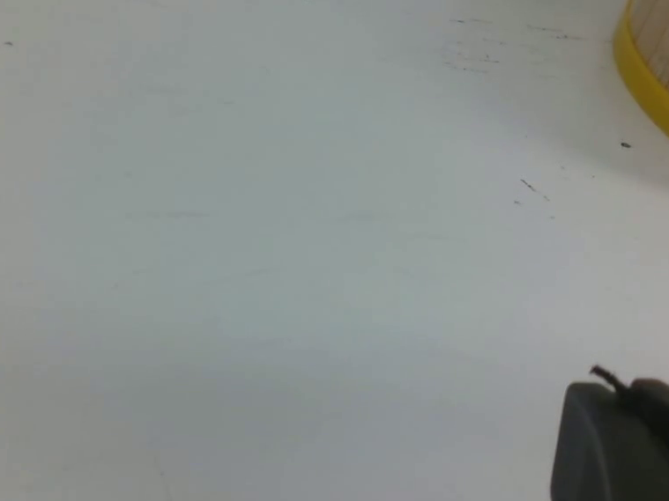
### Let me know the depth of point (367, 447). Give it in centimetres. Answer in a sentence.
It's about 22.5 cm away.

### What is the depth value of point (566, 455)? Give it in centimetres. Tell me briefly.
Maybe 11.3 cm.

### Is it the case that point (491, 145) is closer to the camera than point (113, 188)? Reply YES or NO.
NO

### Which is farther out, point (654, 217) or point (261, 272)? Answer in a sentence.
I'd go with point (654, 217).

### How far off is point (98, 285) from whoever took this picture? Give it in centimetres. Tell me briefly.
Close to 24.5 cm.

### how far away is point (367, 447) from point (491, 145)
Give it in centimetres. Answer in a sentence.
They're about 15.4 cm apart.

